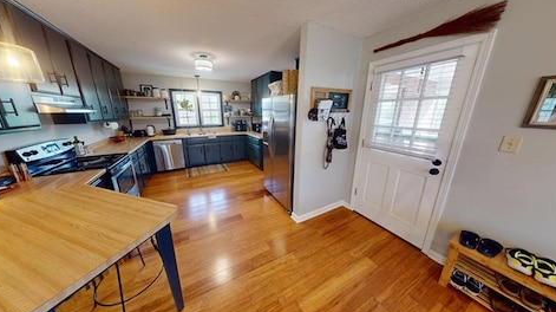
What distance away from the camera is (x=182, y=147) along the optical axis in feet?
12.6

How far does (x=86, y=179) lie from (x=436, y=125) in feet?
10.1

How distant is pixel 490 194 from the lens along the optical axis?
5.12 feet

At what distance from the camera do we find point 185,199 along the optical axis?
111 inches

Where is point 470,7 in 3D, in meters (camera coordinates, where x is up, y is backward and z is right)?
(1.11, -1.48, 1.42)

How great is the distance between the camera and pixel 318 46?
6.29ft

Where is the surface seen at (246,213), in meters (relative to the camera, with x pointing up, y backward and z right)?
(-0.74, -2.53, -0.45)

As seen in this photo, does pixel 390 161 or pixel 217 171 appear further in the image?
pixel 217 171

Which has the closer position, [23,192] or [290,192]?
[23,192]

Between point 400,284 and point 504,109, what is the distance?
4.94 feet

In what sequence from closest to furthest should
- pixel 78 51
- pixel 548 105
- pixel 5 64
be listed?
pixel 5 64, pixel 548 105, pixel 78 51

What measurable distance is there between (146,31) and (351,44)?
7.10 feet

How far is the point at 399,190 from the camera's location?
2.11 meters

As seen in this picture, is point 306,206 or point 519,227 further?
point 306,206

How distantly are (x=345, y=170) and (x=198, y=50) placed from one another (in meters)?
2.48

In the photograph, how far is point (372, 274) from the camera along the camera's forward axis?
1.75 metres

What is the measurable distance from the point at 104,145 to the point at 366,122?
387cm

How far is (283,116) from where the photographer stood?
7.68 feet

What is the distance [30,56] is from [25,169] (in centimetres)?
116

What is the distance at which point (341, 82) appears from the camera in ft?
7.19

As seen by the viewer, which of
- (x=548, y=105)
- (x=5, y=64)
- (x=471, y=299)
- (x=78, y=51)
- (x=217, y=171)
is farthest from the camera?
(x=217, y=171)

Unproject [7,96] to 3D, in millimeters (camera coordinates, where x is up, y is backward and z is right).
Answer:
(421, -1210, -1898)

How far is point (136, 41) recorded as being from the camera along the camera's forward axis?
82.5 inches
